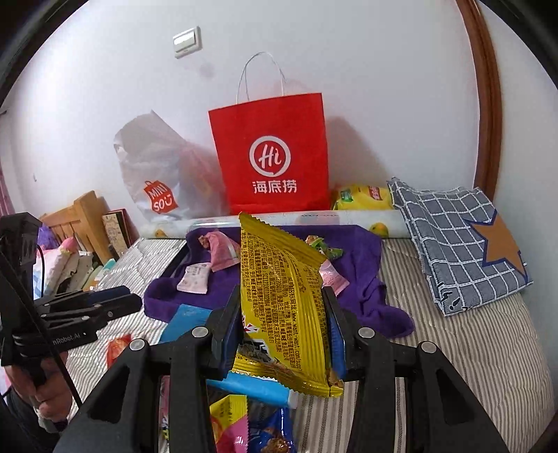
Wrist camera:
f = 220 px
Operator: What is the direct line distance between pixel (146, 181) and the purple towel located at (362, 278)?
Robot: It comes to 0.492 m.
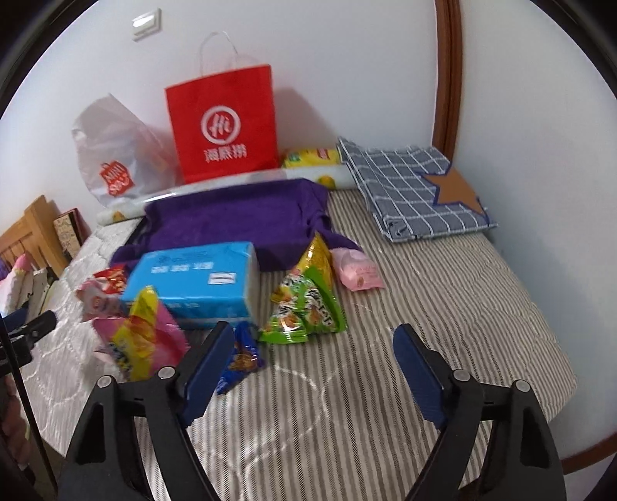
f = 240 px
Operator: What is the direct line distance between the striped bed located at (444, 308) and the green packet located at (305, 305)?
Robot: It comes to 0.170 m.
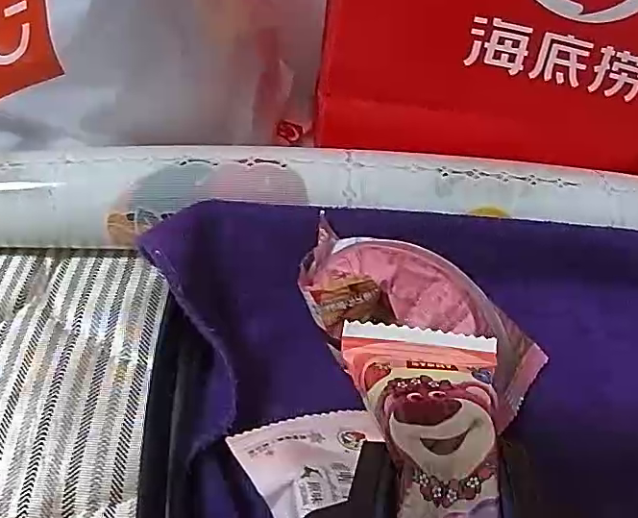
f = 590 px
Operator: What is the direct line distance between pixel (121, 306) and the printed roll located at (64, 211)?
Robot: It comes to 0.046 m.
